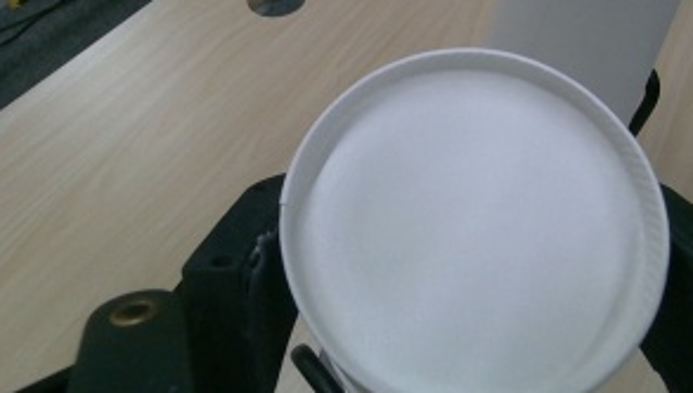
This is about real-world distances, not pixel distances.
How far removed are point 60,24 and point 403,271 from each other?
1614mm

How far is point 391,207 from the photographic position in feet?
0.26

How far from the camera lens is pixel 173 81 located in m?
0.39

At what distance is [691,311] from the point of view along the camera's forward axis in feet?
0.23

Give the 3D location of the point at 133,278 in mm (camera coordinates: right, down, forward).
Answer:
(-123, 47, 316)

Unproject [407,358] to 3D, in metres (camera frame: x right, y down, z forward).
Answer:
(0.009, 0.022, 0.071)

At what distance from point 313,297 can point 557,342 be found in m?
0.04

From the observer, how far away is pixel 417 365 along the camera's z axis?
71 mm

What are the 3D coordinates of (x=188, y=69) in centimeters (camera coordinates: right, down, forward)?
(-11.8, -9.6, 39.9)

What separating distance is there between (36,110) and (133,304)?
1.233 feet

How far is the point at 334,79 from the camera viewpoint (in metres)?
0.38

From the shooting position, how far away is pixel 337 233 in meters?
0.08

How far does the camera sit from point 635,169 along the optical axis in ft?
0.24

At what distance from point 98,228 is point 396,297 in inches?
12.01

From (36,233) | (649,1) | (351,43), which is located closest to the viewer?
(649,1)

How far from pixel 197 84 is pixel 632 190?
1.185 ft

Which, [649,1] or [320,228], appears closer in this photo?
[320,228]

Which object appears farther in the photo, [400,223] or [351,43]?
[351,43]

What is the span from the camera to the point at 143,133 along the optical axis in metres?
0.37

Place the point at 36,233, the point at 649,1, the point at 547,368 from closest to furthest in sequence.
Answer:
the point at 547,368 < the point at 649,1 < the point at 36,233

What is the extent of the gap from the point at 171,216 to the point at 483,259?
291mm

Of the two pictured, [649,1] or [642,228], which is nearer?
[642,228]

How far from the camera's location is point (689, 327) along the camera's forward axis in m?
0.07
